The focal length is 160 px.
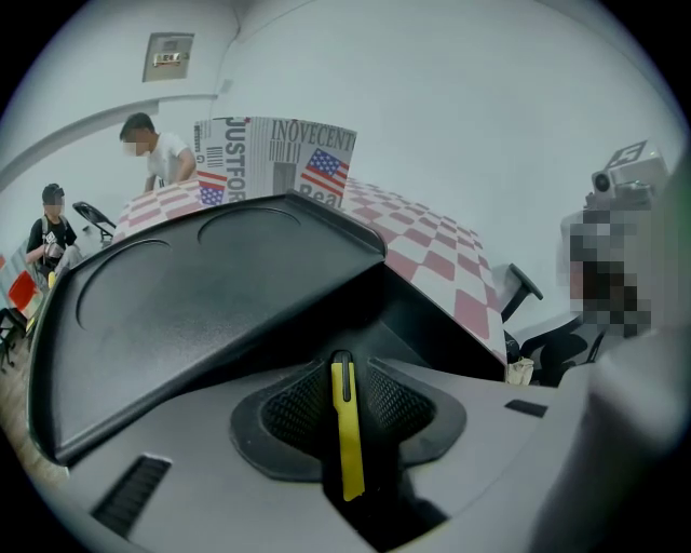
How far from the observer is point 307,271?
0.321 feet

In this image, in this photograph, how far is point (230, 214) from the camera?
129mm

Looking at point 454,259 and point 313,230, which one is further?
point 454,259

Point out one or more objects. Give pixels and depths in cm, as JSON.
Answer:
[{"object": "lid", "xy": [215, 291], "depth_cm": 7.2}]

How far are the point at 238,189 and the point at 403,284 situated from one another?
0.28 metres

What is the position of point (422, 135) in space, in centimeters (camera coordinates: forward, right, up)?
(56.5, 35.6, 65.5)

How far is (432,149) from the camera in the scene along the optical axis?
578mm

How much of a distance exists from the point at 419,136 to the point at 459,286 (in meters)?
0.76

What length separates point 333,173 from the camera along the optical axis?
251 millimetres

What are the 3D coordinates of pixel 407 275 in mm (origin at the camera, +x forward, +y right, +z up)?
(237, 94, 3)

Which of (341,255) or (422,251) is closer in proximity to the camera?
(341,255)

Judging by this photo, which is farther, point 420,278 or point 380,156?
point 380,156

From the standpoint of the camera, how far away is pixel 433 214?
2.027 feet

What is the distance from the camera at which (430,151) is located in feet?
1.93

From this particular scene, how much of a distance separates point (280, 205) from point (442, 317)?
7.07 inches

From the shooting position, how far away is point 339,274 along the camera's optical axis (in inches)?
4.00

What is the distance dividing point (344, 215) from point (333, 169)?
170 mm

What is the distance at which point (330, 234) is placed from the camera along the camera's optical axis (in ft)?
0.44
